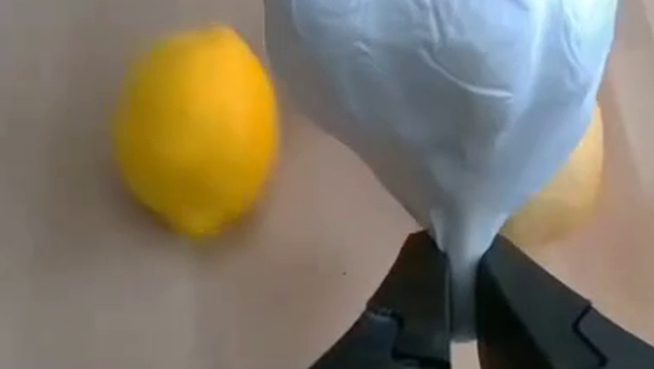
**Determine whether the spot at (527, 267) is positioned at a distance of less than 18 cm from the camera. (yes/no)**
yes

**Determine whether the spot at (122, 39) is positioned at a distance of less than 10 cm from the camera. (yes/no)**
no

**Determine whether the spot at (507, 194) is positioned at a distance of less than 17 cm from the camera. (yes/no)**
yes

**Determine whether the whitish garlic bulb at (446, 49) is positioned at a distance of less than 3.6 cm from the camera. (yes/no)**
no

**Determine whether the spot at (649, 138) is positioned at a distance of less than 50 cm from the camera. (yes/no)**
yes

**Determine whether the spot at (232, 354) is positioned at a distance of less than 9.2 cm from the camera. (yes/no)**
no

